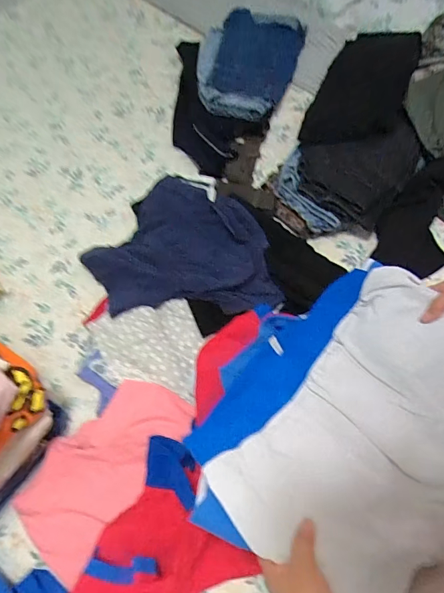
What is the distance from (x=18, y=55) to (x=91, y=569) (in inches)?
53.19

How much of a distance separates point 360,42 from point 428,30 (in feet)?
0.589

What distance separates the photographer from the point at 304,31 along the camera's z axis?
1.065 m

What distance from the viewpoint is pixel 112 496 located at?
671 mm

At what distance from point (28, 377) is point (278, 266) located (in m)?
0.496

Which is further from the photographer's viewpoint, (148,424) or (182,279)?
(182,279)

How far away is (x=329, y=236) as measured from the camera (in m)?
0.864

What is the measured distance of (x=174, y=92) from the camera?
1.075 m

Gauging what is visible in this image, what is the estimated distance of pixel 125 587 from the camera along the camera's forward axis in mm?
597

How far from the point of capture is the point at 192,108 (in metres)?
1.024

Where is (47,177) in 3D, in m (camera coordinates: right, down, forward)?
(-0.441, -0.299, 0.998)

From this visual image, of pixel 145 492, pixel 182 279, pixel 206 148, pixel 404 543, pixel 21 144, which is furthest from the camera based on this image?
pixel 21 144

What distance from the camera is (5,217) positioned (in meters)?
0.957

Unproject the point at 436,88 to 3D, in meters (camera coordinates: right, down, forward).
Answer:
(0.506, -0.490, 0.911)

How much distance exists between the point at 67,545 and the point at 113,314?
0.402 meters

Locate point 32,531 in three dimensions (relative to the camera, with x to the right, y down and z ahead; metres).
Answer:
(-0.320, 0.397, 0.664)

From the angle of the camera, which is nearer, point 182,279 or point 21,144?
point 182,279

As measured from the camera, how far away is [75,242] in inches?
36.04

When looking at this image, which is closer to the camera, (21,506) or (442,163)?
(21,506)

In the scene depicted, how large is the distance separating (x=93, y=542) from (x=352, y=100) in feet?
3.719

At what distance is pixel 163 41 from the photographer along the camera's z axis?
1173 millimetres

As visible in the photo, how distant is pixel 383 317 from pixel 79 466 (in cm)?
57.0

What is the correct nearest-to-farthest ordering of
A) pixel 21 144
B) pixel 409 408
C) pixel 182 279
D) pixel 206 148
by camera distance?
pixel 409 408
pixel 182 279
pixel 206 148
pixel 21 144
